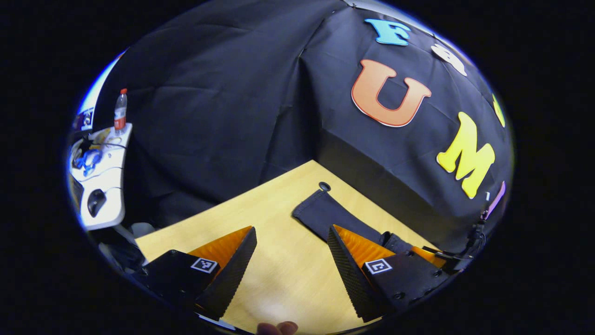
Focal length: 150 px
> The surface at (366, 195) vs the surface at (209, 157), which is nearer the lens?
The surface at (366, 195).
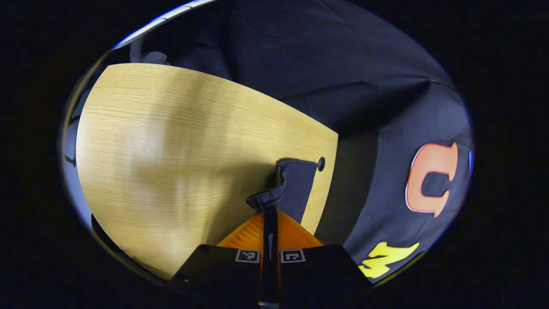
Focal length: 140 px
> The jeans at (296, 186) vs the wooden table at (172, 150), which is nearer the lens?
The wooden table.
